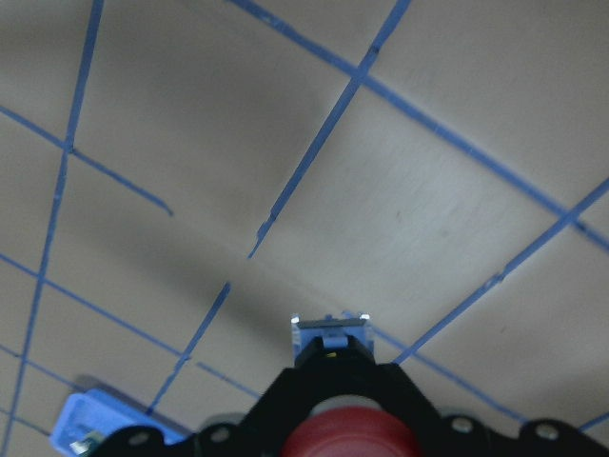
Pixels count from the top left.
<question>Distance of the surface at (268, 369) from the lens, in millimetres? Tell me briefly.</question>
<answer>Depth: 643 mm.</answer>
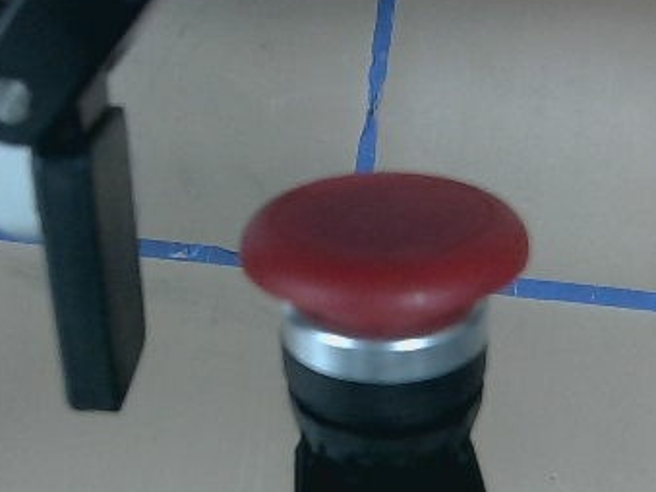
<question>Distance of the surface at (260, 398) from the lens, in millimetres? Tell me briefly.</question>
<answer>Depth: 453 mm.</answer>
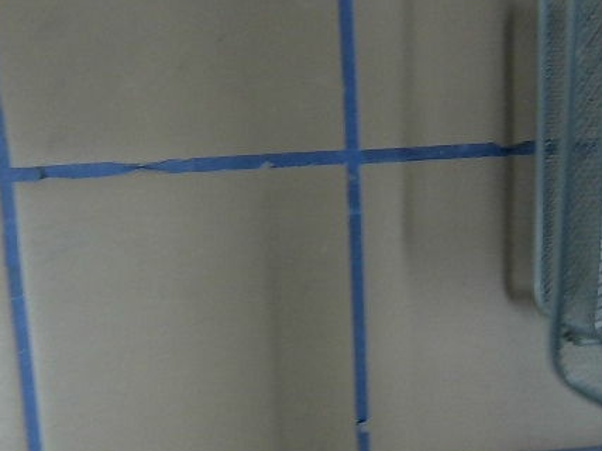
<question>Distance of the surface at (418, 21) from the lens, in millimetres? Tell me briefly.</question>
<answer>Depth: 455 mm.</answer>
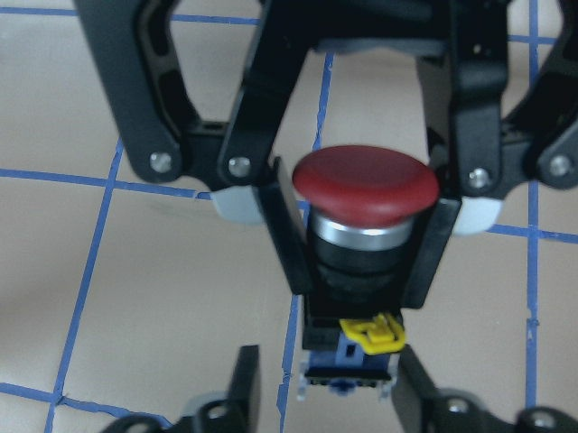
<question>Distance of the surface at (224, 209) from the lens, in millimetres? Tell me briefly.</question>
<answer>Depth: 113 mm.</answer>
